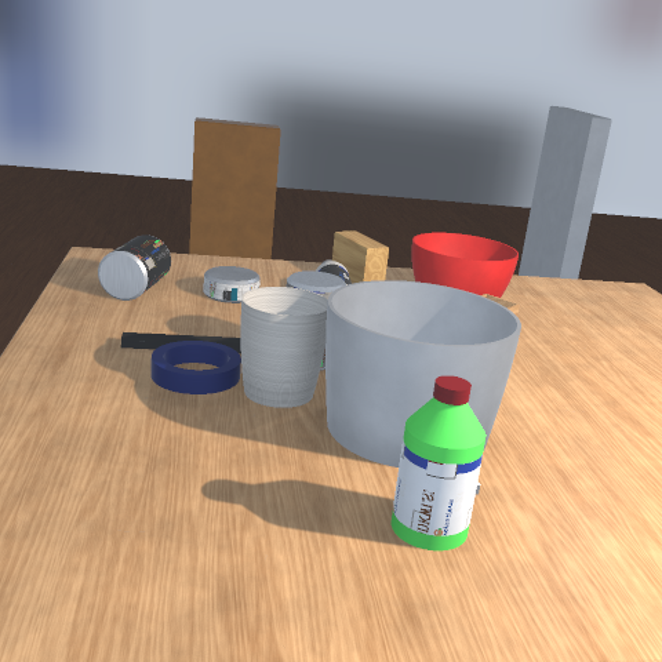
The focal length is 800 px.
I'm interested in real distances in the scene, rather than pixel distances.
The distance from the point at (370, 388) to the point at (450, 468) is 15.1 cm.
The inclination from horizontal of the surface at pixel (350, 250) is 89 degrees.
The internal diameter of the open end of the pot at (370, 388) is 19.3 cm.
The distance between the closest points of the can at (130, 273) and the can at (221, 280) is 5.7 cm.
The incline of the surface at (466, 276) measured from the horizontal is 81 degrees.
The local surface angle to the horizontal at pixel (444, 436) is 53 degrees.
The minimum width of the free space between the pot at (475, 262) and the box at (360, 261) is 4.4 cm.
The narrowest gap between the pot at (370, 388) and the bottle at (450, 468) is 5.4 cm.
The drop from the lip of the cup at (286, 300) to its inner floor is 10.9 cm.
